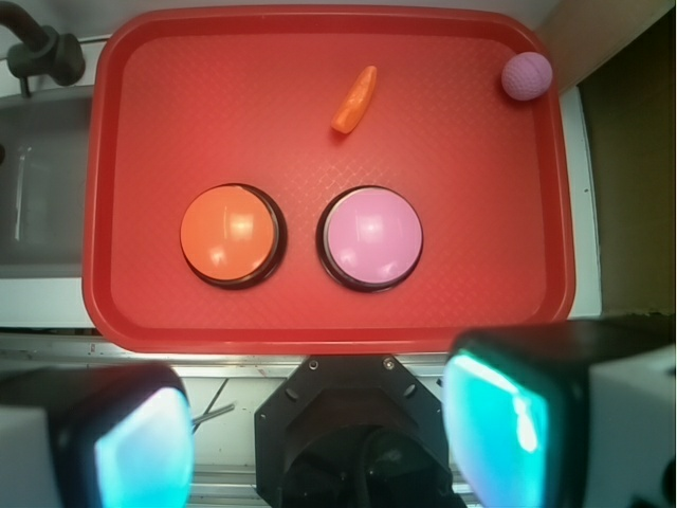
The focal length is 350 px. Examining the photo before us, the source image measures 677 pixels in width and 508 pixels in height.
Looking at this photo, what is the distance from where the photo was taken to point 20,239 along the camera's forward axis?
0.987 feet

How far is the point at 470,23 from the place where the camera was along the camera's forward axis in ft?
1.012

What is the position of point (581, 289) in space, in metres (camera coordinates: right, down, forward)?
(0.236, 0.028, 0.303)

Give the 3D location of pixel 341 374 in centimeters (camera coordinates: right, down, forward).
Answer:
(1.5, 9.0, 27.3)

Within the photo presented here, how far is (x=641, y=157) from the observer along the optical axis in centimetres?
26.2

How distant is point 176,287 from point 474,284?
257 millimetres

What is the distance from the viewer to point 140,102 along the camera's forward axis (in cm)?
30.9

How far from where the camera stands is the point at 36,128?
0.310 meters

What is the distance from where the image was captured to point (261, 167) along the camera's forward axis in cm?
30.5

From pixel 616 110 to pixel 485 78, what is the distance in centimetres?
12.0

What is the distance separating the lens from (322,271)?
298mm

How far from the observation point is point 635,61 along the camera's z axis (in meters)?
0.255

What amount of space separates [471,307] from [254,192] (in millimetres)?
206

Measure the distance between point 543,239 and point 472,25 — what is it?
0.686 feet

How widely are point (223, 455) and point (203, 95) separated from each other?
0.315m

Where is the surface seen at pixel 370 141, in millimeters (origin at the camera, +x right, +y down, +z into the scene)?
(44, -104, 307)

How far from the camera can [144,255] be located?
0.298 metres

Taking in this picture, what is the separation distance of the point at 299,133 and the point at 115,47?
0.192 meters
